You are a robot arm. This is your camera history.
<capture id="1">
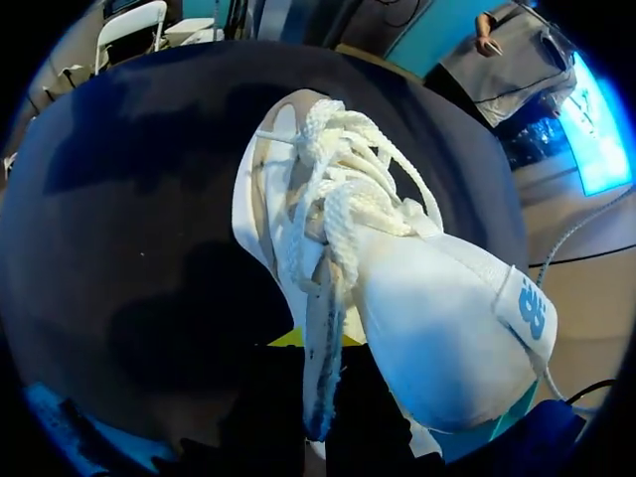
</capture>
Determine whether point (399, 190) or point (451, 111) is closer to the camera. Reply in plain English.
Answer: Point (399, 190) is nearer.
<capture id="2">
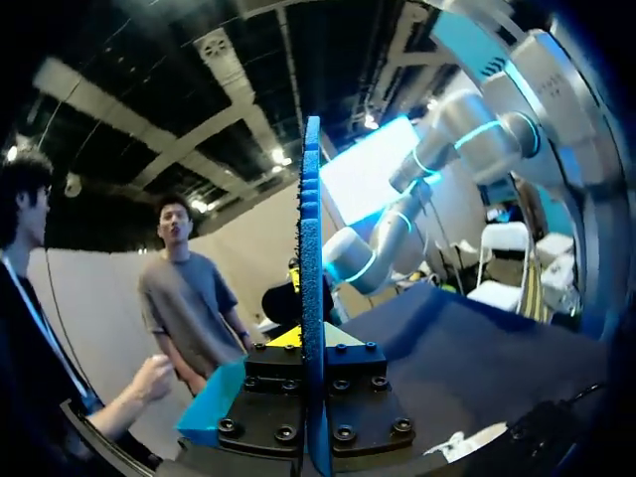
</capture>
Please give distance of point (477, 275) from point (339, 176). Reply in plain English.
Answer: roughly 174.8 centimeters
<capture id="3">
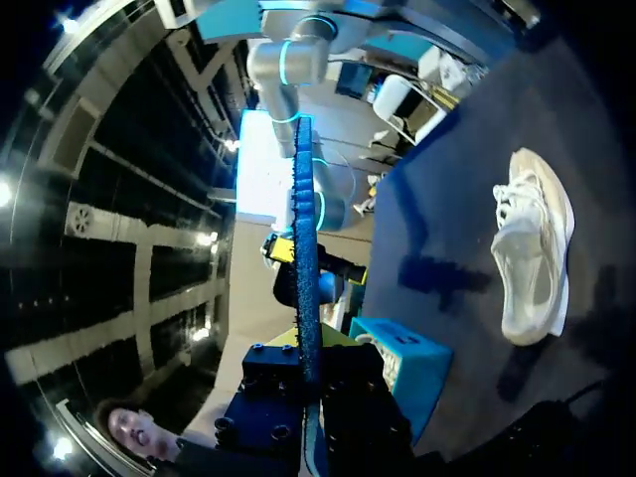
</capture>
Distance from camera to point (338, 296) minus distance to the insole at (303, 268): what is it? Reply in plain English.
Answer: by 170.9 centimeters
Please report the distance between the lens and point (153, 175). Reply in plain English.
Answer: I'd say 289.5 centimeters.
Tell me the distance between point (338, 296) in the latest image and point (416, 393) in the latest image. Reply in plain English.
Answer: Around 145.9 centimeters.
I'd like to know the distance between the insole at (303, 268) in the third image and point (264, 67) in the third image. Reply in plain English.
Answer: Around 49.8 centimeters.
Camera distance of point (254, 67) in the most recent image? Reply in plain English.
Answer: It's about 33.6 centimeters away.
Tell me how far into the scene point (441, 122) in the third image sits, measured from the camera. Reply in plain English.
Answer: I'd say 48.2 centimeters.
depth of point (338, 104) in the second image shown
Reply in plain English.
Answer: Depth: 410.8 centimeters.
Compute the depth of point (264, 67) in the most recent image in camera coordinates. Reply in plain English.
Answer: Close to 33.6 centimeters.
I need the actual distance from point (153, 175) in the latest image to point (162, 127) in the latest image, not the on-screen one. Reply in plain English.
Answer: My estimate is 94.0 centimeters.
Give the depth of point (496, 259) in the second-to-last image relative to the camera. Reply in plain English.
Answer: I'd estimate 192.4 centimeters.
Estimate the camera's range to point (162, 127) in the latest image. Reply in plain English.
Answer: 271.2 centimeters from the camera.
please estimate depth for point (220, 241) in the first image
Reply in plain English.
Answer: I'd estimate 18.9 centimeters.
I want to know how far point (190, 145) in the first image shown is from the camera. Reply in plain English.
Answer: 19.1 centimeters or so.
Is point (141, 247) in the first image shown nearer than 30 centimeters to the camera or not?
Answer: yes
